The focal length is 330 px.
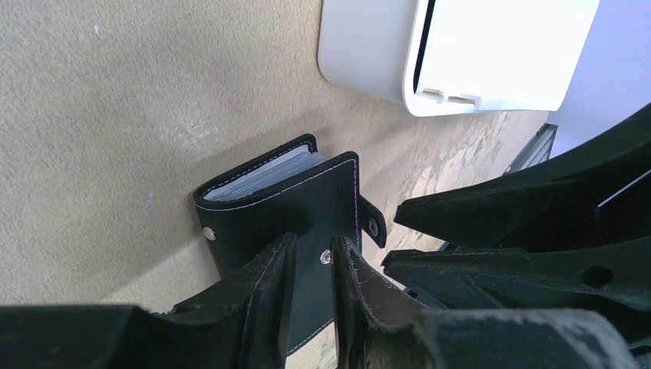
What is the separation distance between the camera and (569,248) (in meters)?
0.160

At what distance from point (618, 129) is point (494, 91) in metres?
0.058

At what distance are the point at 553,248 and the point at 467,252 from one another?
0.059 metres

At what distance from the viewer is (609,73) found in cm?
51.0

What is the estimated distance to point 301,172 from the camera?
0.148 meters

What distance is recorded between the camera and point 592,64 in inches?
20.44

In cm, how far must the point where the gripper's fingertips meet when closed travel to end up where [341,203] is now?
2.7

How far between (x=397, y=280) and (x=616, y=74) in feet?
1.901

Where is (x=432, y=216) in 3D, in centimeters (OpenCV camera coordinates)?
(5.6, 1.7, 18.1)

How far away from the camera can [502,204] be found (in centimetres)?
16.2

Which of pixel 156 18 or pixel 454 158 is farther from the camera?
pixel 454 158

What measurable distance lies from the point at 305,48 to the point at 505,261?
0.128m

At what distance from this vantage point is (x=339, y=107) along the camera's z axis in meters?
0.186

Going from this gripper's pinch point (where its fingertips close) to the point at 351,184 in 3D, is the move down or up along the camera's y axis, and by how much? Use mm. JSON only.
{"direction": "up", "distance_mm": 25}

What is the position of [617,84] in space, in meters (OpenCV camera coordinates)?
(0.449, -0.158, 0.510)

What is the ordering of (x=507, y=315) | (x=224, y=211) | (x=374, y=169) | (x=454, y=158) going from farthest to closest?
(x=454, y=158) > (x=374, y=169) > (x=224, y=211) > (x=507, y=315)

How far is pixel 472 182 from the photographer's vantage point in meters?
0.392

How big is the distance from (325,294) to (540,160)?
1.894 ft

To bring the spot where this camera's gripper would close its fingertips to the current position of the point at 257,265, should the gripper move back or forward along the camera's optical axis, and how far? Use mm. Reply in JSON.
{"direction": "back", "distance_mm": 46}

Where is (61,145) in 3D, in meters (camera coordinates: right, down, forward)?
(-0.084, -0.012, 0.102)

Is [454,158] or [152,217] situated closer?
[152,217]

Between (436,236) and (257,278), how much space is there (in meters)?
0.127

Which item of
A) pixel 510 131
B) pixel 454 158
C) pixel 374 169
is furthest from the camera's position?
pixel 510 131

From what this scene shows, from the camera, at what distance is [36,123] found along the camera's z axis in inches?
3.79

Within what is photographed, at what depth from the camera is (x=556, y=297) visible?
123 millimetres

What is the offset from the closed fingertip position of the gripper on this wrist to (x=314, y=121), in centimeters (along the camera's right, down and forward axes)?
(-0.1, -5.8, 2.8)
